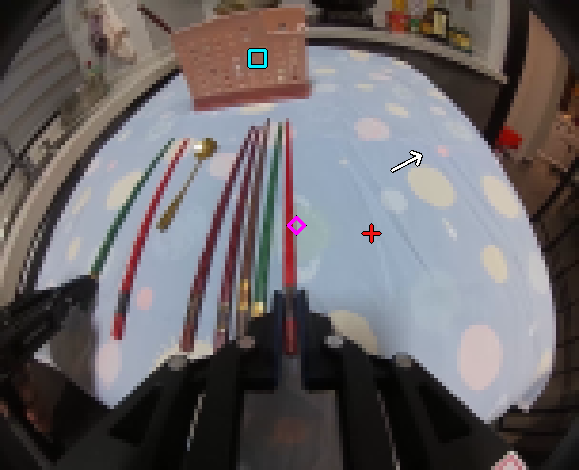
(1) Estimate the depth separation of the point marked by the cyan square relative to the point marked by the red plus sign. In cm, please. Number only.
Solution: 6.3
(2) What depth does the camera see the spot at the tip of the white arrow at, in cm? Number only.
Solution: 19.5
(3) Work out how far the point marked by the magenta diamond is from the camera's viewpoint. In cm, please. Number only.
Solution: 16.4
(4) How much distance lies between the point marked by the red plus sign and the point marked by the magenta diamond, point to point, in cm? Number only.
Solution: 5.5
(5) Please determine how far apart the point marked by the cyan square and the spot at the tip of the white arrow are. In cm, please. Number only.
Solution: 23.7
